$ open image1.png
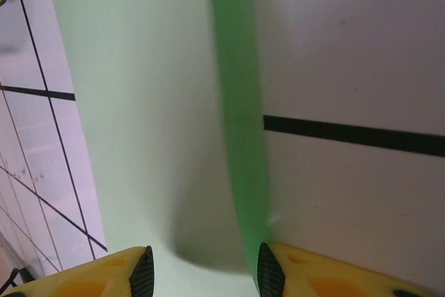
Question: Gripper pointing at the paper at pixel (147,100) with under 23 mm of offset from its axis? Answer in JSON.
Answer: {"estimate": false}

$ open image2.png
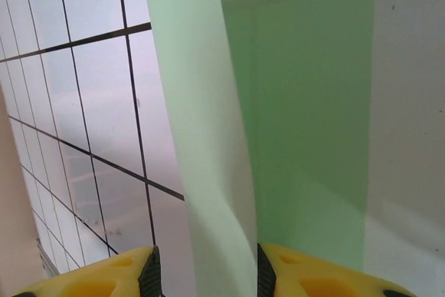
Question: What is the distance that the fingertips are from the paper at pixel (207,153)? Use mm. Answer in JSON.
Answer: {"estimate_mm": 72}

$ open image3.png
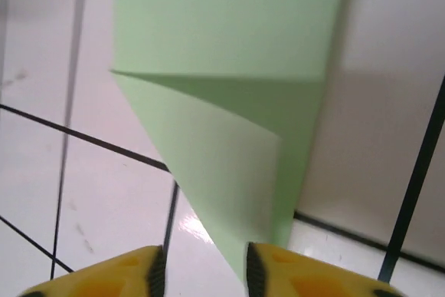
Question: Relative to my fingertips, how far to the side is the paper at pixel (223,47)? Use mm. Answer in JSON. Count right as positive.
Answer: {"right_mm": 9}

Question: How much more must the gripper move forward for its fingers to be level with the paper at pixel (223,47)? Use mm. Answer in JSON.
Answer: {"estimate_mm": 81}

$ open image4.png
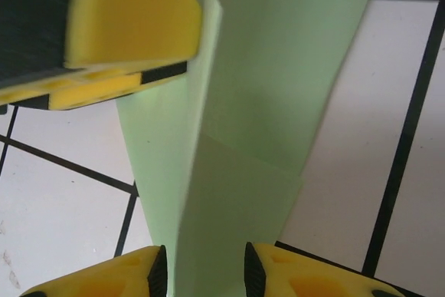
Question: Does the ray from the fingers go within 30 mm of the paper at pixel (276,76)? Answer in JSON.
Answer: {"estimate": false}

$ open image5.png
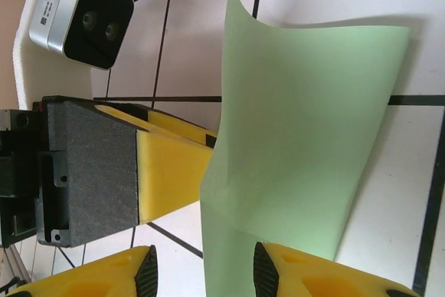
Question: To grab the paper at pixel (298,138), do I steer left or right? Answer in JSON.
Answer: {"estimate": "right"}

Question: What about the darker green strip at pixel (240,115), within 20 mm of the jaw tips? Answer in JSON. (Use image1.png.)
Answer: {"estimate": false}

